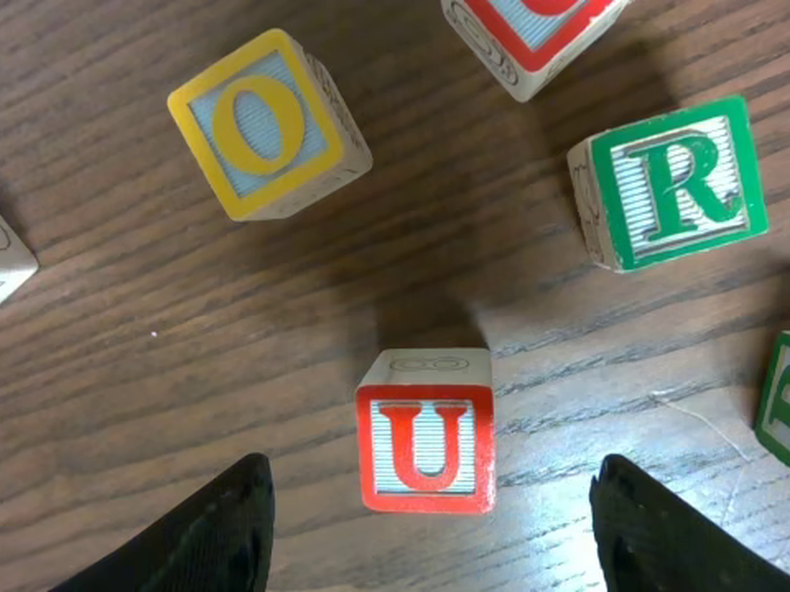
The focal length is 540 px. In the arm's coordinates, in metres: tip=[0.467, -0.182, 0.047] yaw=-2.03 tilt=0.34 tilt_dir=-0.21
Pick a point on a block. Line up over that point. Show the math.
Block: at (272, 137)
Going straight down, the gripper lands at: (432, 440)
Gap right in the picture ~ -0.034 m
Gap up in the picture ~ 0.064 m
Picture right, in the arm's axes = (cos(yaw), sin(yaw)) = (cos(-2.03), sin(-2.03)) = (-0.443, -0.896)
Picture up, in the arm's axes = (-sin(yaw), cos(yaw)) = (0.896, -0.443)
Move = gap right * picture right + gap up * picture up = -0.034 * (-0.443, -0.896) + 0.064 * (0.896, -0.443) = (0.072, 0.002) m
Goal = tip + move = (0.467, -0.182) + (0.072, 0.002) = (0.539, -0.180) m
Length of the move = sqrt(0.072**2 + 0.002**2) = 0.072 m
Already lined up (within 0.02 m)? 0.072 >= 0.02, so no
